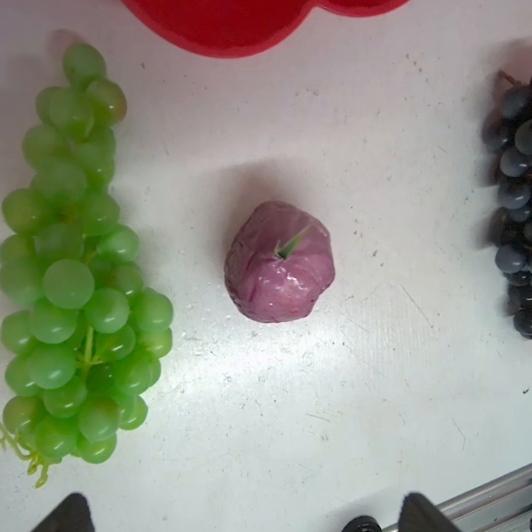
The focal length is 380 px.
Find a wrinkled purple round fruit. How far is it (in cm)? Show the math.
Pixel: (280, 263)
Opposite edges: (243, 314), (313, 217)
Span in pixels = √((313 − 243)² + (314 − 217)²) = 120 px
True span ≈ 5.7 cm
Distance from the camera = focal length × true span ÷ span in pixels = 380 × 5.7 ÷ 120 = 18.1 cm
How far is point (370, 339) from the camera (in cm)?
26.4
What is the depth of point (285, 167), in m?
0.217
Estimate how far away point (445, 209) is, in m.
0.253
